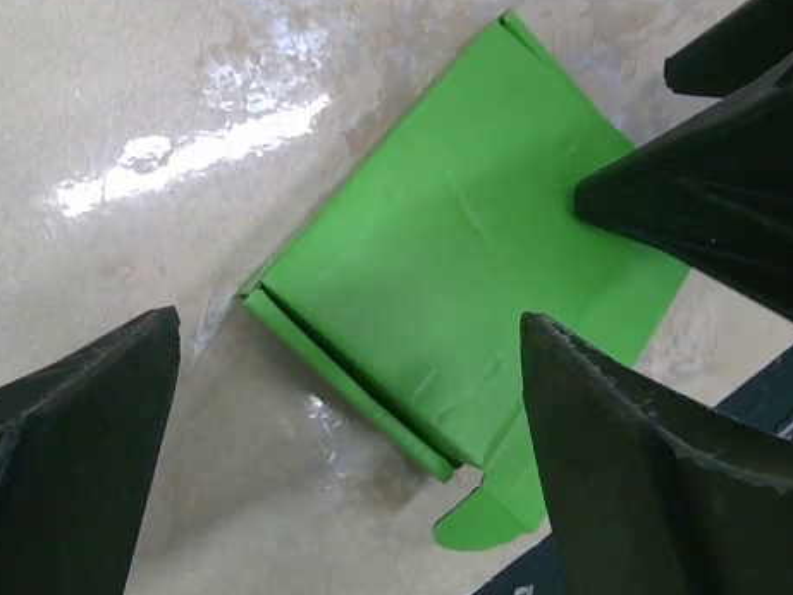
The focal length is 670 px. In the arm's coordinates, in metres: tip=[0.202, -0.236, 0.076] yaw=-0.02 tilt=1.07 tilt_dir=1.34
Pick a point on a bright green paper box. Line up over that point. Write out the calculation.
Bright green paper box: at (401, 293)
Going straight down, the gripper lands at: (302, 330)
Gap right in the picture ≈ 0.027 m
Gap up in the picture ≈ 0.010 m
Picture right, in the arm's axes = (cos(yaw), sin(yaw)) = (cos(-0.02), sin(-0.02)) = (1.000, -0.020)
Picture up, in the arm's axes = (-sin(yaw), cos(yaw)) = (0.020, 1.000)
Move = gap right × picture right + gap up × picture up = 0.027 × (1.000, -0.020) + 0.010 × (0.020, 1.000) = (0.027, 0.009) m
New position = tip + move = (0.202, -0.236) + (0.027, 0.009) = (0.229, -0.227) m
Length of the move = √(0.027² + 0.009²) = 0.028 m
Already lined up (within 0.02 m)? 0.028 ≥ 0.02, so no
